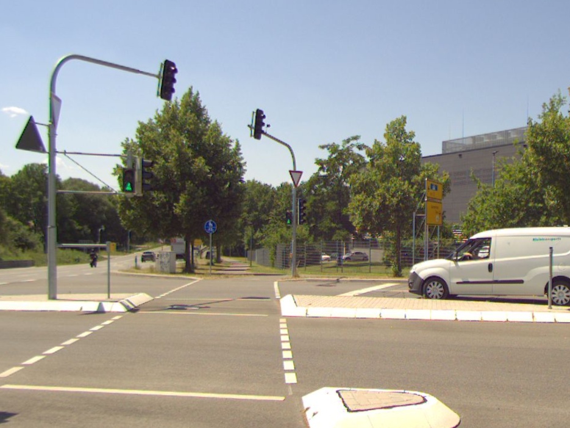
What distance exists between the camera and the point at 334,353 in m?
7.80

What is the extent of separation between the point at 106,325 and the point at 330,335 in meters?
4.02

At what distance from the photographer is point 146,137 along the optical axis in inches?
1552

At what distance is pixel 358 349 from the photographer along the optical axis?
8093 mm

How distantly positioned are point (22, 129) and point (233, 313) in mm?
6075

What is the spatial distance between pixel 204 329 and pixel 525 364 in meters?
5.28

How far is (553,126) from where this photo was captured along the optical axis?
71.2 feet

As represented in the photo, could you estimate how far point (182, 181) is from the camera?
36.6 metres

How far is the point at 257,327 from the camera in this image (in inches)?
400

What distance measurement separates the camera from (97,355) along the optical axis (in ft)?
26.4

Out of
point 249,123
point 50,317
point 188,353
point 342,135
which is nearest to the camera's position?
point 188,353

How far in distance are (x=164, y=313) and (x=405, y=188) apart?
17330 mm

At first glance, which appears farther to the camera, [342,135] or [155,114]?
[342,135]

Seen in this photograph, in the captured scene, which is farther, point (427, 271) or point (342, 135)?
point (342, 135)

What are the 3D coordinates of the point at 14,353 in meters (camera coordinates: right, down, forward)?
(-3.44, 1.74, 8.24)

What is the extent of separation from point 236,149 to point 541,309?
1258 inches

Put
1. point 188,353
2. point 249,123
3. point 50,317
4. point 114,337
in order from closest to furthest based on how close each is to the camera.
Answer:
point 188,353, point 114,337, point 50,317, point 249,123

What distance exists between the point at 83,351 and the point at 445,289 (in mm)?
9309

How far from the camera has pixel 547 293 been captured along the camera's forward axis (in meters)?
13.4

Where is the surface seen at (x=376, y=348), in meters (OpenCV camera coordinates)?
(1.27, 1.78, 8.14)

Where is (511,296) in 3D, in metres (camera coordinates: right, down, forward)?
(5.84, 2.04, 14.82)

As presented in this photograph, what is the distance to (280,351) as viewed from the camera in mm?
8072
